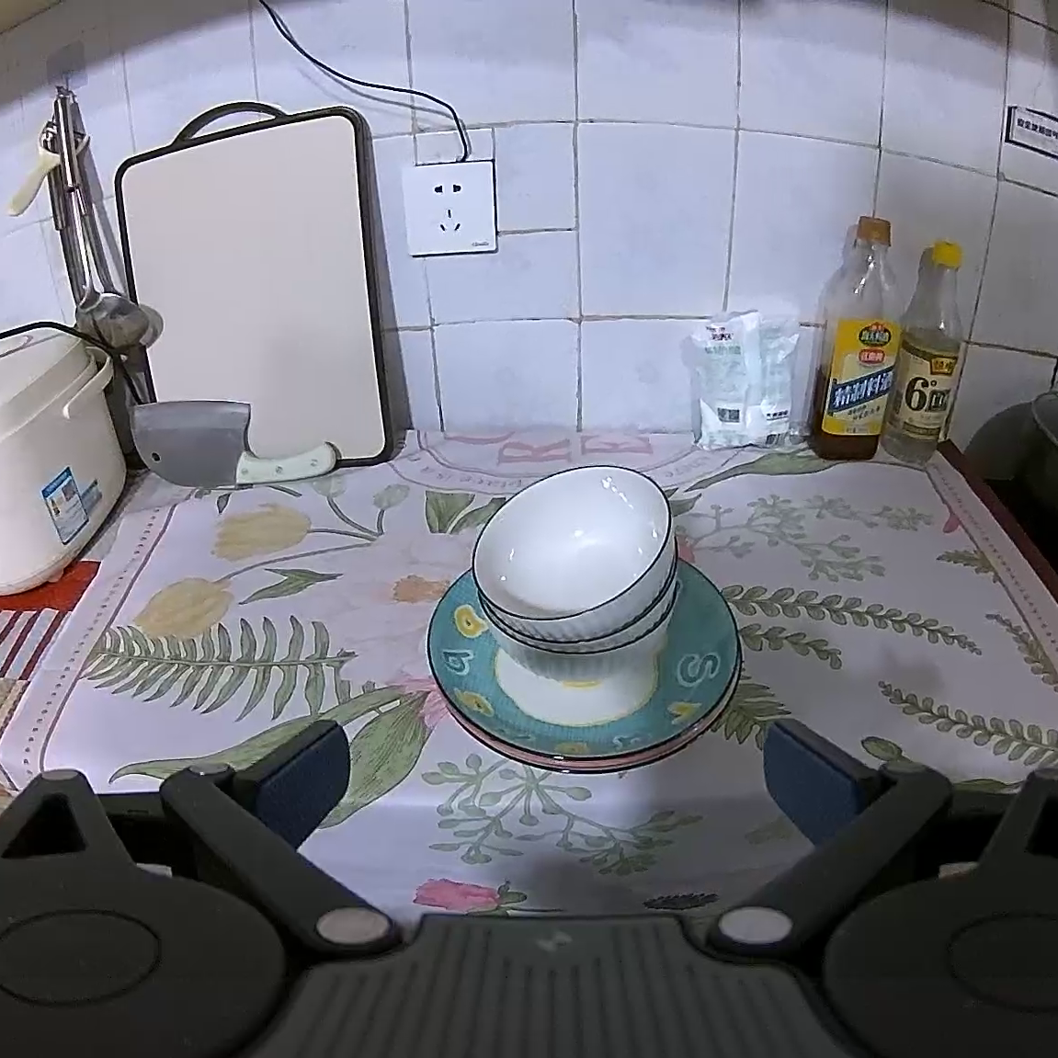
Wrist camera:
Someone sees this photo reflected in a mirror. Which half, left or right, should they look at to find the part of the floral cloth at column 896, row 624?
Left

If a pan meant to centre the floral cloth at column 896, row 624 went the wrong way, which edge of the view would the floral cloth at column 896, row 624 drift toward, right or left?
Right

If the two vertical halves of the frame changed places, would the rice cooker be found to the right of the centre line?
Yes

